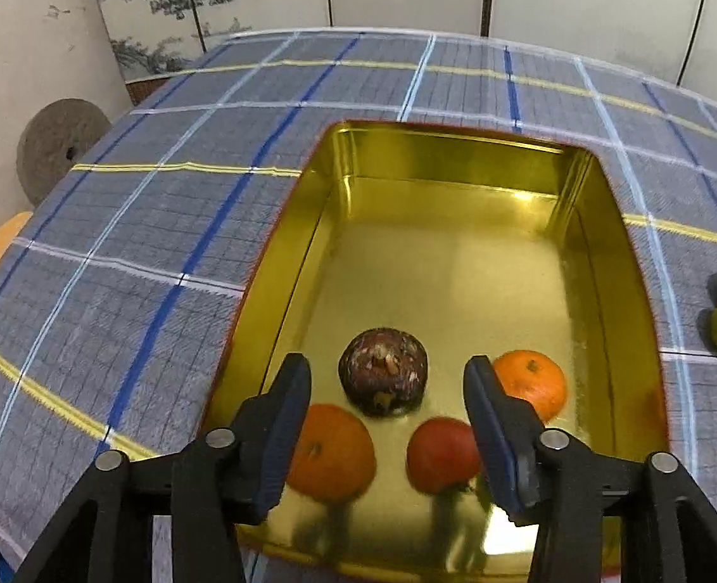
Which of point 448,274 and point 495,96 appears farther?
point 495,96

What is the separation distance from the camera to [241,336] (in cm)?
15.7

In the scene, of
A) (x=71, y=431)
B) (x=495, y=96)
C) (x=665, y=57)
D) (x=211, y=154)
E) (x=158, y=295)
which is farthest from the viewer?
(x=665, y=57)

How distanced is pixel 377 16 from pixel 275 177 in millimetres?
845

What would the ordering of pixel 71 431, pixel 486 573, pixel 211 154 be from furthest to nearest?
pixel 211 154 → pixel 71 431 → pixel 486 573

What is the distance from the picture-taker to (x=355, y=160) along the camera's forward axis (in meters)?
0.255

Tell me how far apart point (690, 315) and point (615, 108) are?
276 millimetres

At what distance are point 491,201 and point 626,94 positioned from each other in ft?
1.042

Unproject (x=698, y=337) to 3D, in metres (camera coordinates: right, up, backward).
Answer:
(0.212, -0.034, -0.174)

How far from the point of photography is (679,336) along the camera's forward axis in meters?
0.177

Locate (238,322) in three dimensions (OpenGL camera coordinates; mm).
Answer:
(-48, -13, -152)

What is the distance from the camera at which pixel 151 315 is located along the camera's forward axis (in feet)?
0.716

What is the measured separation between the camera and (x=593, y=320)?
19.1 cm

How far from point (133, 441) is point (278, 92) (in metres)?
0.355

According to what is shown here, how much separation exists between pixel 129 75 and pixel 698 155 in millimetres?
1843

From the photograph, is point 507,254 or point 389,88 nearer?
point 507,254

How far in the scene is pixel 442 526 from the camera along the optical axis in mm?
143

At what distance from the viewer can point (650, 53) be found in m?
0.564

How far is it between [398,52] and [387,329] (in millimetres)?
399

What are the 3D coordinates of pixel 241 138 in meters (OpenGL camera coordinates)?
(-0.108, 0.136, -0.321)

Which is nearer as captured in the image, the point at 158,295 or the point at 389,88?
the point at 158,295

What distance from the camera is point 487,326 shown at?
0.197 meters

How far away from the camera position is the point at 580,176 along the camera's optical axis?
0.219 m
